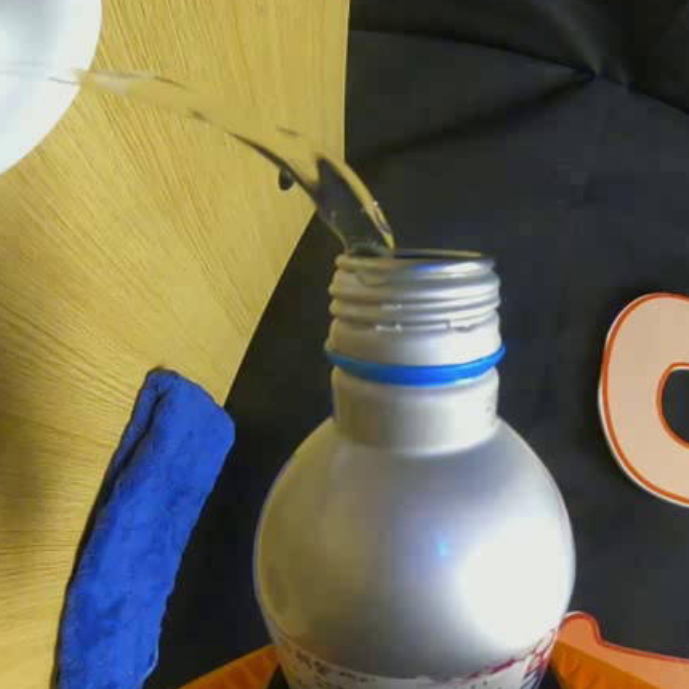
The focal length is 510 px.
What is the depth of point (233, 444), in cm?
44.2
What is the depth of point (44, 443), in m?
0.23
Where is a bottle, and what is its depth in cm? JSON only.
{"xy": [414, 540], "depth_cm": 7.4}
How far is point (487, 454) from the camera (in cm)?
8.2
